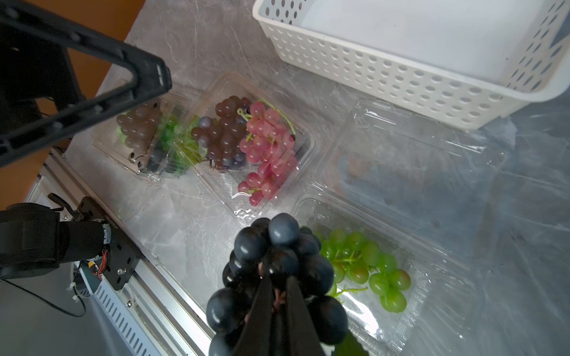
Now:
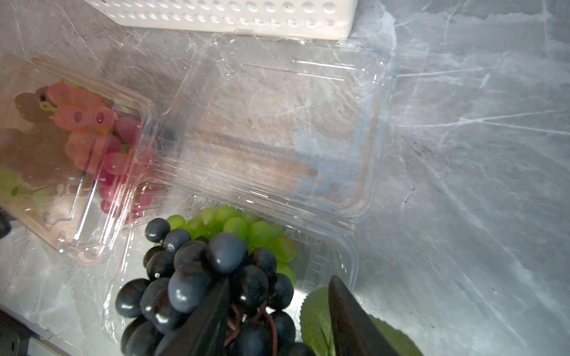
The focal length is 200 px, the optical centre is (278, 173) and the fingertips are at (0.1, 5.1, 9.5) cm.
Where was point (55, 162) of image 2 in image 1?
[228, 148]
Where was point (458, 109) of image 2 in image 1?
[558, 216]
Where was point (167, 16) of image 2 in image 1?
[329, 71]
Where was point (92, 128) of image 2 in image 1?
[269, 138]
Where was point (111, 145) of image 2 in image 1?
[280, 154]
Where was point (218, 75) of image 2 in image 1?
[353, 123]
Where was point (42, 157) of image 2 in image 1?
[225, 144]
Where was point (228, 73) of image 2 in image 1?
[361, 123]
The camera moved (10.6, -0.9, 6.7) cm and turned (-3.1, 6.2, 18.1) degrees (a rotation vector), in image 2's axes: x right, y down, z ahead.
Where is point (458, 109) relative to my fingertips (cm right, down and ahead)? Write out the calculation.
In image 1: (558, 216)
Lens distortion: small
Corrected for the turn = (558, 216) rotated by (3.1, -6.2, -18.1) degrees = (501, 126)
Shift in x = 501 - 458 = 43 px
Pixels from centre = 501 - 278 = 223 px
Depth = (focal length * move right - pixels from centre * move ahead) / shift = (200 * 10.6 - 223 * 6.7) / 43 = (2120 - 1494.1) / 43 = 625.9 / 43 = 14.6 cm
Right of the camera ~ 13.1 cm
Down from the camera ~ -4.4 cm
Offset = (right, down, depth) - fingertips = (13.1, -4.4, 14.6) - (0.1, 5.1, 9.5) = (13.0, -9.5, 5.1) cm
Between the fingers? no
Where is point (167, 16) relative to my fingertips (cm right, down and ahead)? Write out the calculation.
In image 1: (329, 71)
Lens distortion: small
Corrected for the turn = (329, 71) rotated by (3.1, -6.2, -18.1) degrees = (272, 51)
Shift in x = 272 - 167 = 105 px
Pixels from centre = 272 - 278 = -6 px
Depth = (focal length * move right - pixels from centre * move ahead) / shift = (200 * 10.6 - (-6) * 6.7) / 105 = (2120 - (-40.2)) / 105 = 2160.2 / 105 = 20.6 cm
Right of the camera ~ -11.4 cm
Down from the camera ~ -15.1 cm
Offset = (right, down, depth) - fingertips = (-11.4, -15.1, 20.6) - (0.1, 5.1, 9.5) = (-11.5, -20.2, 11.1) cm
Between the fingers? no
